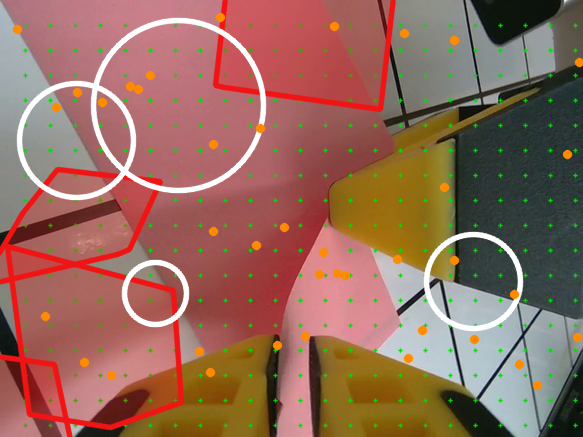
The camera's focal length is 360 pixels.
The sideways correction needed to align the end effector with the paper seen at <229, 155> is one inch to the left.
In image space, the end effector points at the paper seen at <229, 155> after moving up.
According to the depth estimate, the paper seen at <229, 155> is five inches from the camera.
